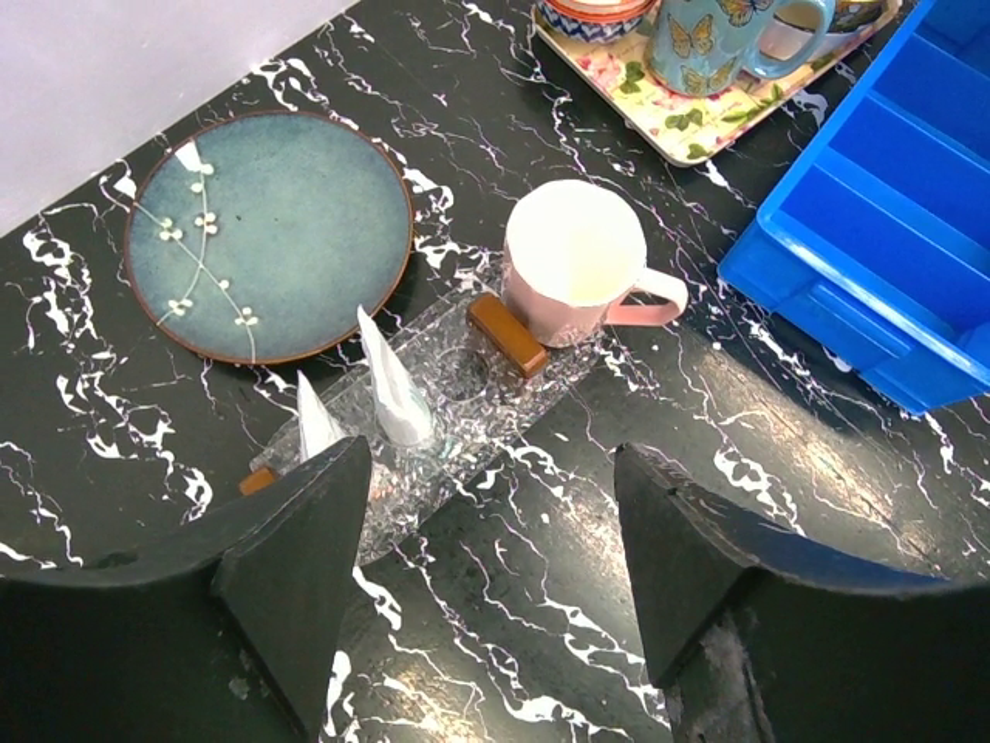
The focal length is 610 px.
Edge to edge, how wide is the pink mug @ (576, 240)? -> 0.092 m.
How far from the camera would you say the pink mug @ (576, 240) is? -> 0.357 m.
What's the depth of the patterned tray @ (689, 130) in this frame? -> 0.521 m.
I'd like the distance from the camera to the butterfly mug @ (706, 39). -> 0.464 m.
